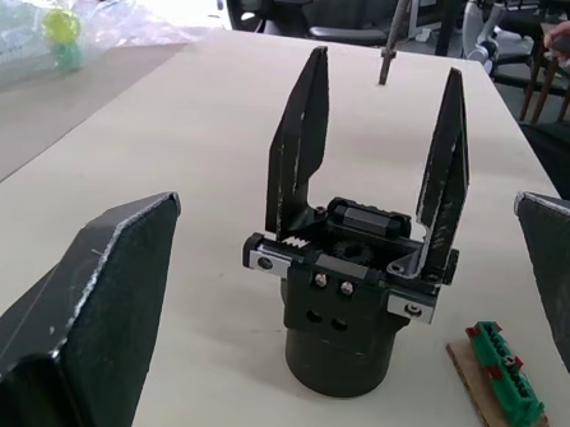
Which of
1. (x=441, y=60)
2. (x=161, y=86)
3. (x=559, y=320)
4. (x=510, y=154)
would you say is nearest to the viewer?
(x=559, y=320)

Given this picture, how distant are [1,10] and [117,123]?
0.171 meters

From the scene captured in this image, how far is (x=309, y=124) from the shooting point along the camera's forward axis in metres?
0.178

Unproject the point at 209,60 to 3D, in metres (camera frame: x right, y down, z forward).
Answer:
(-0.090, -0.183, 0.593)

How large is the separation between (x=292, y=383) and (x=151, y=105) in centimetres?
33.0

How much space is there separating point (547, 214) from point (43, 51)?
20.71 inches

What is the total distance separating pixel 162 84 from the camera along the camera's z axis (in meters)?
0.519

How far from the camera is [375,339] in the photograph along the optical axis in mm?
192

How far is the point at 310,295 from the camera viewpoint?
185 millimetres

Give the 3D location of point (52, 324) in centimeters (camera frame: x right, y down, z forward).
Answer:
(-2.8, 1.3, 6.4)

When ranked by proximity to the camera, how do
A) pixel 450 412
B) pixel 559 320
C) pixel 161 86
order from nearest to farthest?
pixel 559 320, pixel 450 412, pixel 161 86

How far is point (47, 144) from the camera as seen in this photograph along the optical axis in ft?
1.295

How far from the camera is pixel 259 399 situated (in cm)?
21.5

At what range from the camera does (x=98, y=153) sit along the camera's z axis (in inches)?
15.27

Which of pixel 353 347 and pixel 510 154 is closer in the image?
pixel 353 347

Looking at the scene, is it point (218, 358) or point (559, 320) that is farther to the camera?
point (218, 358)

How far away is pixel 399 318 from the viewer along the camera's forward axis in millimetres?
193

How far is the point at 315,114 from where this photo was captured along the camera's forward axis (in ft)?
0.591

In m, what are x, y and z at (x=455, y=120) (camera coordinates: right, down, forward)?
(0.055, -0.030, 0.157)

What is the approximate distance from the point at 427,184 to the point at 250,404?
117mm

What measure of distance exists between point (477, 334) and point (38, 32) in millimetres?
481

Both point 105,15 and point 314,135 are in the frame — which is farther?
point 105,15

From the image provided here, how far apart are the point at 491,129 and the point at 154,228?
44.6 cm
